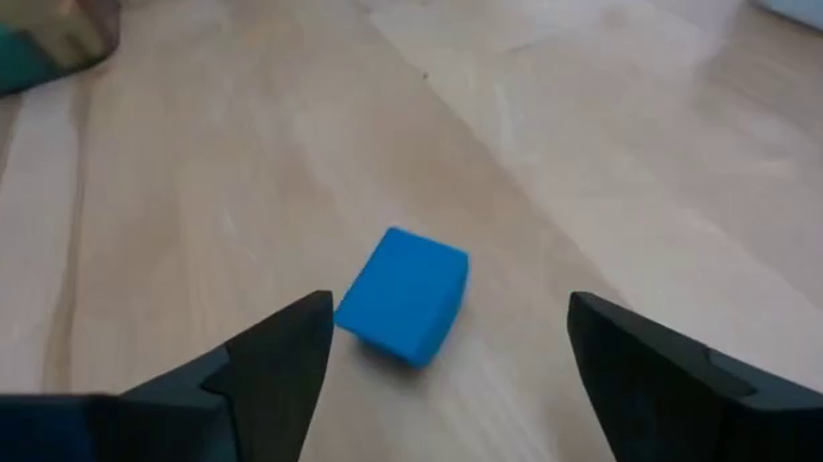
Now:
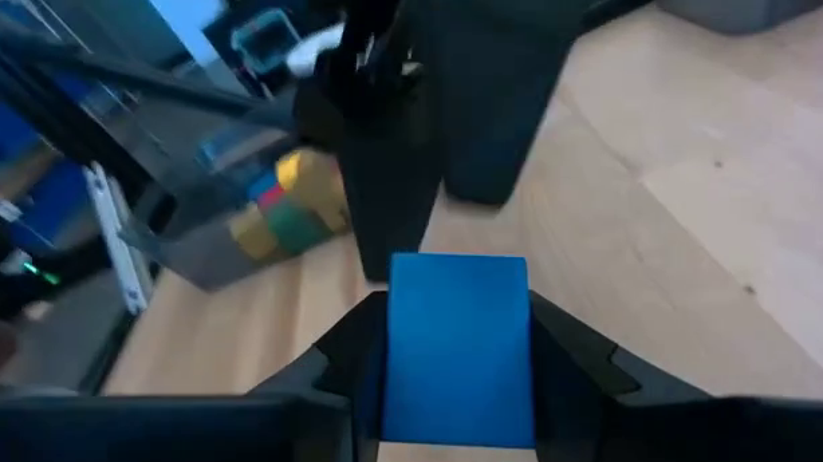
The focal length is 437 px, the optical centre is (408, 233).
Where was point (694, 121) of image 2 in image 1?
out of view
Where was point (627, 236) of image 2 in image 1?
[352, 55]
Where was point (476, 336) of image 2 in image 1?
out of view
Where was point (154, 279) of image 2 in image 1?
out of view
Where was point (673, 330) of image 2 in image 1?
[371, 108]
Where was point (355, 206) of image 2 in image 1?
moved
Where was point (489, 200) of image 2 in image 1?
moved
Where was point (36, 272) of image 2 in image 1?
out of view
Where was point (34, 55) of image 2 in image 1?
out of view
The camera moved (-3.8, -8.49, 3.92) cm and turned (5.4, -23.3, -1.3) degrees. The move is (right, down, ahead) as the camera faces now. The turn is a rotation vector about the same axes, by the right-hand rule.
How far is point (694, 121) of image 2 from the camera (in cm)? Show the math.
Same point in image 1: out of view, so can't triangulate
Estimated depth ≈ 26.4 cm
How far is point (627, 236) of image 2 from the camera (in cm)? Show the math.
Same point in image 1: (352, 55)
Lens distortion: small
Corrected for the turn = (352, 55) rotated by (-5.4, 23.3, 1.3) degrees = (536, 98)
Disparity in y = 98 - 236 = -138 px
Pixels from centre = 98 - 233 = -135 px
Depth = (focal length × move down - pixels from centre × move ahead) / disparity = (437 × (-8.49) - (-135) × 3.92) / (-138) = (-3710.13 - (-529.2)) / (-138) = -3180.93 / (-138) = 23.1 cm
